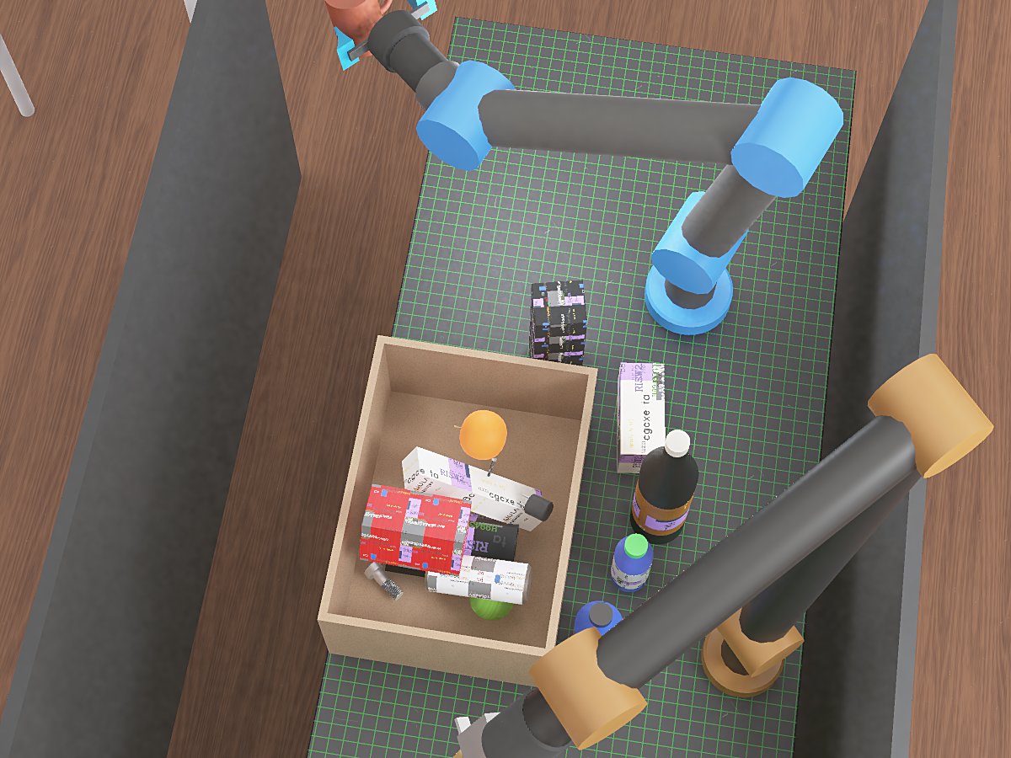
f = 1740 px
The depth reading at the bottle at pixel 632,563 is seven feet.
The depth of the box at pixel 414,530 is seven feet.
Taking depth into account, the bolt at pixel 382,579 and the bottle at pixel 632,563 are one foot apart.
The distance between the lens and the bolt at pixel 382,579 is eight feet.
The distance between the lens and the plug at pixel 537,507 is eight feet.
